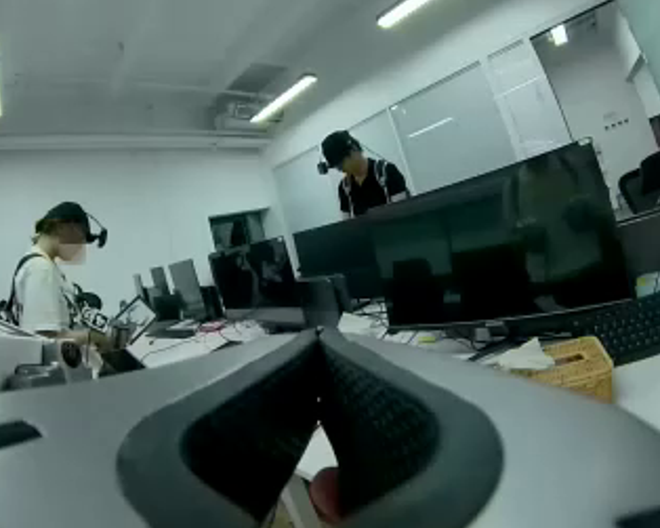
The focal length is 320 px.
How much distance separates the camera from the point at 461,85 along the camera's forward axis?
265.1cm

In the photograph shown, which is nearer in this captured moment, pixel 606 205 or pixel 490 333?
pixel 606 205

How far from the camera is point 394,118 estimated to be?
127.09 inches

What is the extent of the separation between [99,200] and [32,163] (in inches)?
36.44

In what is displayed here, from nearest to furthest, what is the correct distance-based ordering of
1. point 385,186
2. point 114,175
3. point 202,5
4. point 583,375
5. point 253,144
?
point 583,375 → point 385,186 → point 202,5 → point 114,175 → point 253,144

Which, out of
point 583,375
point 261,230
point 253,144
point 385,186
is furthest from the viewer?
point 261,230

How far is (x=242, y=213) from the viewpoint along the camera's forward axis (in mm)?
4639

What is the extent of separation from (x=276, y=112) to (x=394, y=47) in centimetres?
211.4

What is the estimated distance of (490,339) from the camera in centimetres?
86.5

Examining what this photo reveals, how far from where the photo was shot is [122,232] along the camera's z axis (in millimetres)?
3437

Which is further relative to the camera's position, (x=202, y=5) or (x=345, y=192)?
(x=202, y=5)

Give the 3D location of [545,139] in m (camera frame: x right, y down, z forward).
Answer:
(1.955, -0.998, 2.361)

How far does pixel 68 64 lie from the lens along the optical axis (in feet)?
7.261

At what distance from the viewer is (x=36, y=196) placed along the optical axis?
9.010 ft

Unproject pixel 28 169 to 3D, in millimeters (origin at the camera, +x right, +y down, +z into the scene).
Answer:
(-3440, -830, 2649)

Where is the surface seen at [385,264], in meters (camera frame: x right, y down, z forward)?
(0.161, 0.003, 0.925)

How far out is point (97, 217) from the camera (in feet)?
10.587

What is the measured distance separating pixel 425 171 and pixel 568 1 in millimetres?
2183

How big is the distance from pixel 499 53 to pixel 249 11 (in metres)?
2.542

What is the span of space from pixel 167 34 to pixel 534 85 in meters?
3.631

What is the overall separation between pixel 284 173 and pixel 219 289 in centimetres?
328.1

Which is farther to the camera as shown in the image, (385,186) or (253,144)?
(253,144)

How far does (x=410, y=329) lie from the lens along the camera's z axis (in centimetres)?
90.5
